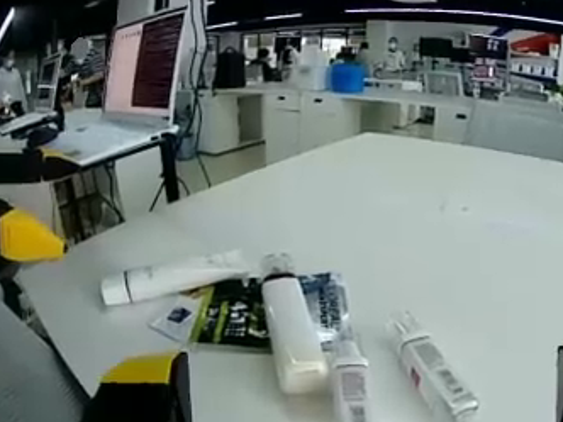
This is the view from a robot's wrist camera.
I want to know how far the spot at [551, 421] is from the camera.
Approximately 0.181 metres
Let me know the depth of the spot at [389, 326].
Approximately 0.318 metres
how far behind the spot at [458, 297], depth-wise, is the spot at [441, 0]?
Approximately 4.093 metres
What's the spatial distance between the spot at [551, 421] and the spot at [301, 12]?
Approximately 6.009 metres
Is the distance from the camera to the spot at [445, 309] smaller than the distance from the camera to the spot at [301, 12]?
Yes
